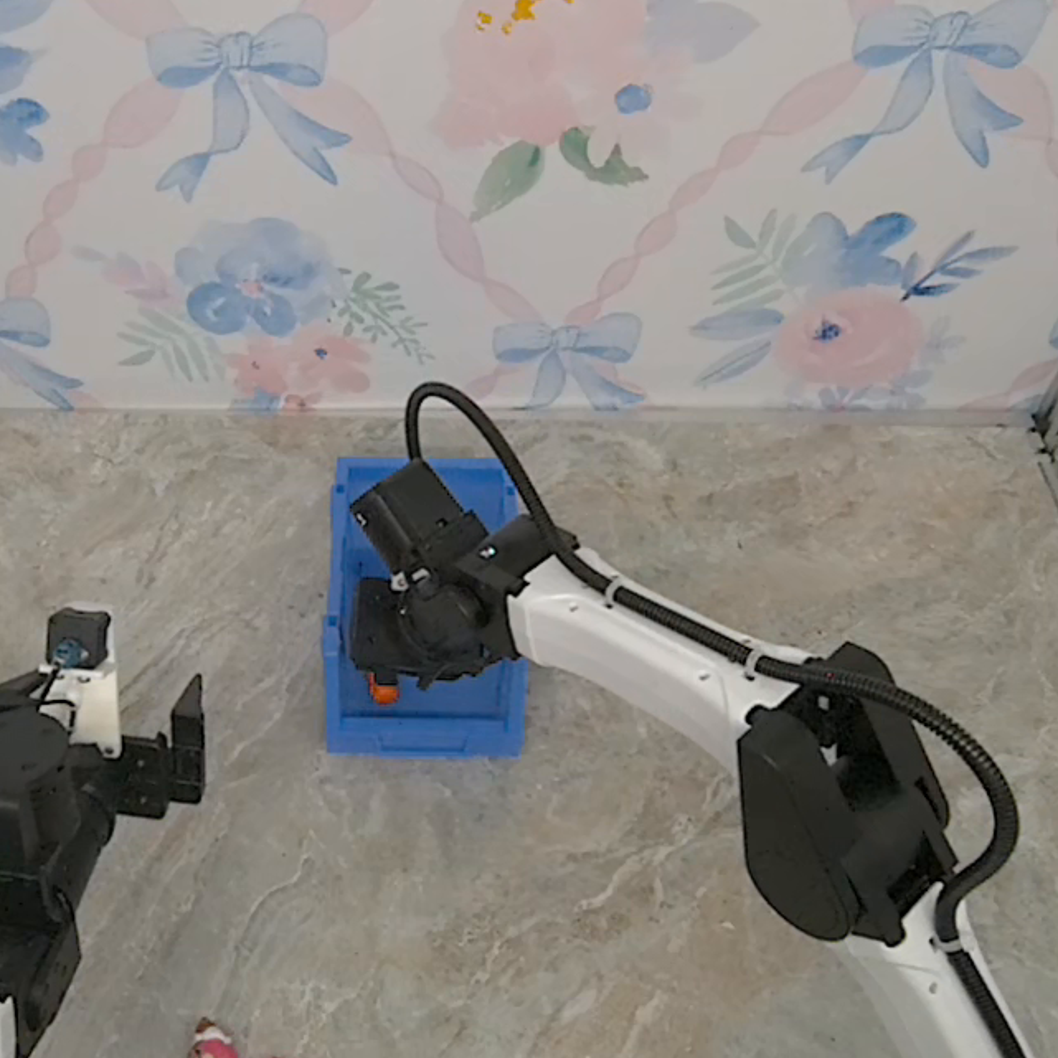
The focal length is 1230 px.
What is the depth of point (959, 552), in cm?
112.3
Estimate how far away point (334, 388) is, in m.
1.239
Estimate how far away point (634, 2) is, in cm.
94.4
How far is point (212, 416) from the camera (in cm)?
122.8
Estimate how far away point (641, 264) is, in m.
1.125
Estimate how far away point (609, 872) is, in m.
0.932
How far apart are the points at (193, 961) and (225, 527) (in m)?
0.405
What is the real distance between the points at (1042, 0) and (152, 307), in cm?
78.1
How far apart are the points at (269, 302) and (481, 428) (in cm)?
45.5
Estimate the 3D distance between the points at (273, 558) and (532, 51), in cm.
48.2
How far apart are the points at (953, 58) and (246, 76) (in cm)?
56.0
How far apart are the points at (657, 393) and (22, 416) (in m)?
0.639
